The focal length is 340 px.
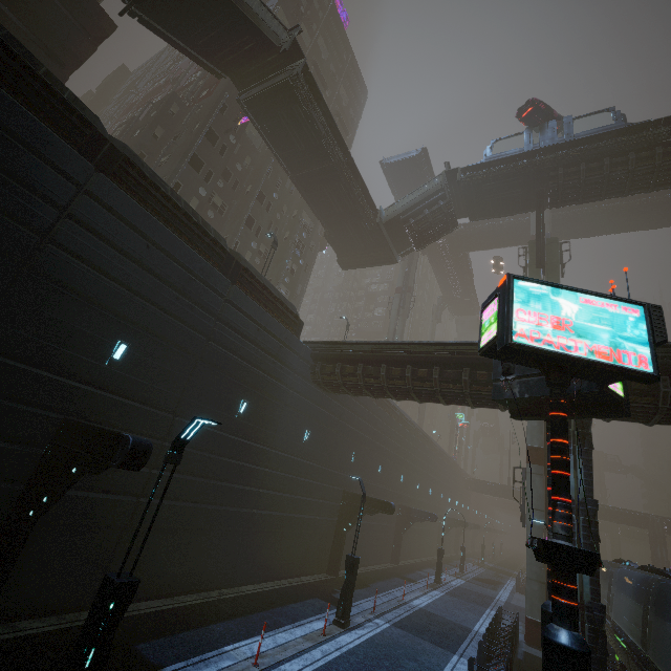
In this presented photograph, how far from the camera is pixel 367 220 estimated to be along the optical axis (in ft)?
96.4

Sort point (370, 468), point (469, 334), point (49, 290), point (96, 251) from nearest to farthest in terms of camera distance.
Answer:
1. point (49, 290)
2. point (96, 251)
3. point (370, 468)
4. point (469, 334)

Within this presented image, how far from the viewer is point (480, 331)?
696cm

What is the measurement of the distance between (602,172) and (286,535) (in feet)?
100

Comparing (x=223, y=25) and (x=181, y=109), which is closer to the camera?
(x=223, y=25)

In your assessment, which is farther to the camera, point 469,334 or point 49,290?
point 469,334

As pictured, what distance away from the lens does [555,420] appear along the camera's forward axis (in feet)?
19.1

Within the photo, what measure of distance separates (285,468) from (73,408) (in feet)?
35.2

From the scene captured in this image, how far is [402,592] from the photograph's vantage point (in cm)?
2141

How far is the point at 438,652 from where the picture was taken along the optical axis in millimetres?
13641

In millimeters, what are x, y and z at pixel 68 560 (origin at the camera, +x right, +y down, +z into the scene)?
(-7742, 6525, 9734)

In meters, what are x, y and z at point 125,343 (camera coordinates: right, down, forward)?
(-6.89, 0.26, 10.99)

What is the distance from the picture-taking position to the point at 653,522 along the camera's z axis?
160ft

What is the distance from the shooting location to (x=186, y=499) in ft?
42.0

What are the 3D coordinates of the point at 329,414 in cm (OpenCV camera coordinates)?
(-37, 511, 2164)

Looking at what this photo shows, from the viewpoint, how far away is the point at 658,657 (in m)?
12.0

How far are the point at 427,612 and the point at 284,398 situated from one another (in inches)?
563

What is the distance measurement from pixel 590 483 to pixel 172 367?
617 inches

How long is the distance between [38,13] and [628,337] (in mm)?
29042

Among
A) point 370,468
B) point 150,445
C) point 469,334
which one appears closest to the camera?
point 150,445

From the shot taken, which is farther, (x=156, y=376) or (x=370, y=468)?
(x=370, y=468)

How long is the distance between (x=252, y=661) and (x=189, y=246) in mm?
13597

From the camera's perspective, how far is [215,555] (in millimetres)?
14172
